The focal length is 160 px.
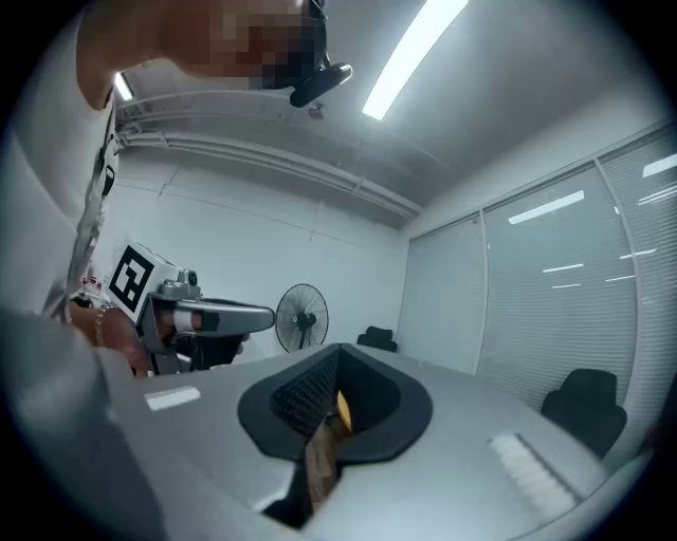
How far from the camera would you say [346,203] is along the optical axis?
8.078 ft

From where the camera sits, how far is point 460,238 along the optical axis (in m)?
1.366

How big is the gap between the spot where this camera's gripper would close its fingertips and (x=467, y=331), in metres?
1.579

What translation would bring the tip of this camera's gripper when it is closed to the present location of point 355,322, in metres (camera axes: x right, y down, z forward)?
(0.232, 0.719, 2.052)

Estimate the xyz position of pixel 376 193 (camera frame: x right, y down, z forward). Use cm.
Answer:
(50.7, -103.8, 209.4)

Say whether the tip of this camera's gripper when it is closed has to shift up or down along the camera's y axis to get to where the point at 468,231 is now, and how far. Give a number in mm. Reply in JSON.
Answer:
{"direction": "up", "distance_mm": 403}

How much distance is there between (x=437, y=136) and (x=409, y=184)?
2.750 ft

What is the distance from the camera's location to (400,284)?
212.9cm

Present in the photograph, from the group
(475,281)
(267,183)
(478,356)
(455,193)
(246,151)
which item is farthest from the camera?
(267,183)

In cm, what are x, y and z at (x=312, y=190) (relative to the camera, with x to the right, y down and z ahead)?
(-42.5, -120.4, 233.0)

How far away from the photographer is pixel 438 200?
5.564ft

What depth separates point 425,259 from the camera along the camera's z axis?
1.798 metres

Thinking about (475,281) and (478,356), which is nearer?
(478,356)

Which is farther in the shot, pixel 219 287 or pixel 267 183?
pixel 267 183

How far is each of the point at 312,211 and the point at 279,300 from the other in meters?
1.340

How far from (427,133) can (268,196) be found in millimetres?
2387

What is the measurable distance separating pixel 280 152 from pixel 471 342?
283.4cm

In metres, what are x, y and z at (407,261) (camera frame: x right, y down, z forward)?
(0.938, -0.086, 2.106)

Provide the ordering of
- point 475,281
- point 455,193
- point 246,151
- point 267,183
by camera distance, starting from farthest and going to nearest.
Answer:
point 267,183
point 246,151
point 455,193
point 475,281

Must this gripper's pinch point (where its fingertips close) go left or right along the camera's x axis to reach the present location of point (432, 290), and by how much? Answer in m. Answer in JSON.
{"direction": "right", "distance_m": 1.023}

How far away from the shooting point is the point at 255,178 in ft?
6.857

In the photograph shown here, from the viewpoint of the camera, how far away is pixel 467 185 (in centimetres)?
130.2

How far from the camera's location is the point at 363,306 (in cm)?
223.0

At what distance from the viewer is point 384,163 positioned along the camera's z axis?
2.111 meters

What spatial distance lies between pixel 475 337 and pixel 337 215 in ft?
7.407

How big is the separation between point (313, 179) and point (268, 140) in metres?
1.112
